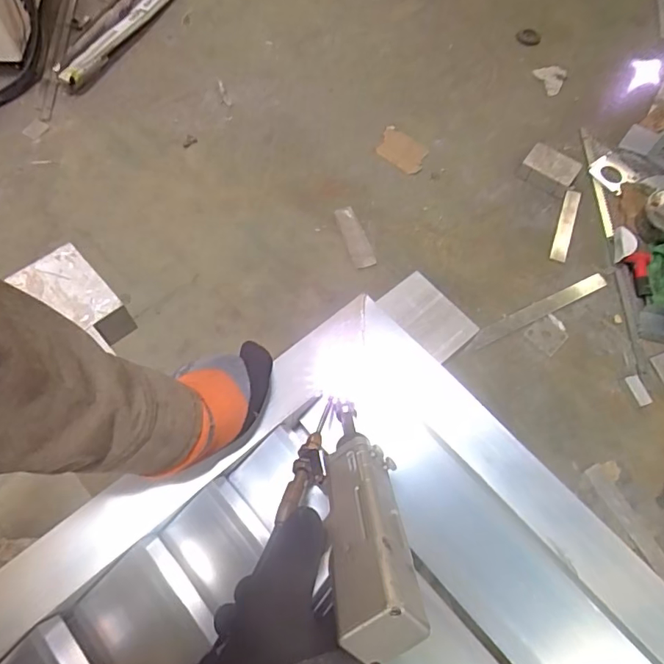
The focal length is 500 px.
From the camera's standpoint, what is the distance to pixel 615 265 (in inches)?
58.73

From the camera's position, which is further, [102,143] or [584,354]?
[102,143]

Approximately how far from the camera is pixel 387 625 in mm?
240

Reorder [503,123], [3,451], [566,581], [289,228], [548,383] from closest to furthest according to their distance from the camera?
[3,451], [566,581], [548,383], [289,228], [503,123]

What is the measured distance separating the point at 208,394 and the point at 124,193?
138.5 centimetres

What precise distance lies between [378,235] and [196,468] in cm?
119.5

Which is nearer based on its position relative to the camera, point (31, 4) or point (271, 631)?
point (271, 631)

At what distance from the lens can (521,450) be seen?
1.429 feet

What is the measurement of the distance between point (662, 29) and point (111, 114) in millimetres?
2073

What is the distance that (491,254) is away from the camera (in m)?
1.524

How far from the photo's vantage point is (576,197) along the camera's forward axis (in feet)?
5.241

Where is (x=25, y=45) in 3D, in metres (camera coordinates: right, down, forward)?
(-1.009, -0.944, 1.652)

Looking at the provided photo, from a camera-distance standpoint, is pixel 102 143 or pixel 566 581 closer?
pixel 566 581

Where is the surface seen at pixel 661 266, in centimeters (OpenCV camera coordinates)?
(97.6, -19.5, 148.7)

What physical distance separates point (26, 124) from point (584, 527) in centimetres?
192.1

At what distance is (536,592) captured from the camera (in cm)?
40.1

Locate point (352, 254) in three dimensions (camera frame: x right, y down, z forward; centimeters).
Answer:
(6.2, -23.1, 149.4)

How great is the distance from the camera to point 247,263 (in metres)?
1.529

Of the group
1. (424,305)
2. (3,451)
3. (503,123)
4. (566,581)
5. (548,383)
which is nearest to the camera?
(3,451)

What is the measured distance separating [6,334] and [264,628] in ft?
0.691

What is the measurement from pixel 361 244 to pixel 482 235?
15.04 inches

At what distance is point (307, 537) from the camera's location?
0.300 meters

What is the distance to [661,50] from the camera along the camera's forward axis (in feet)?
6.179
